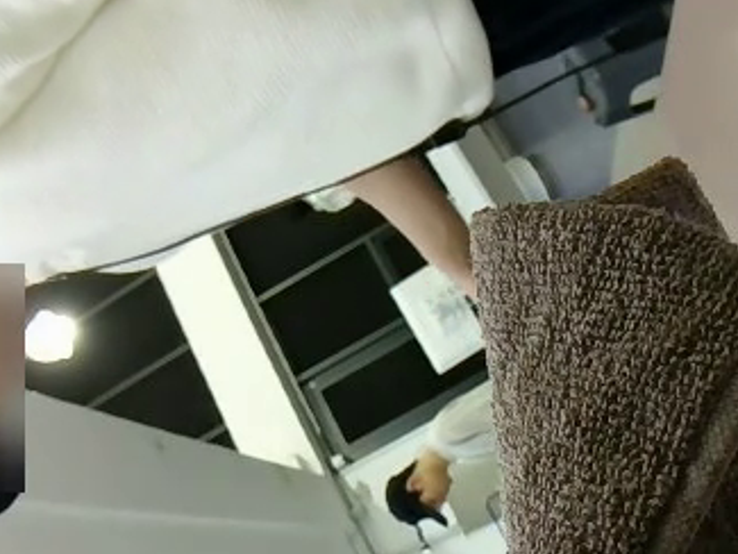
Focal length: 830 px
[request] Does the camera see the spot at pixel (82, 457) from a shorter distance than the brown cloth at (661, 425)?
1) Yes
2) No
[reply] 2
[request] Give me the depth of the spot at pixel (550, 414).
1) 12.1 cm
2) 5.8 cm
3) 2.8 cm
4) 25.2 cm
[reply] 1
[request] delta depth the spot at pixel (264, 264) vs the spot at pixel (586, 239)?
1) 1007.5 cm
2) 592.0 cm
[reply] 2
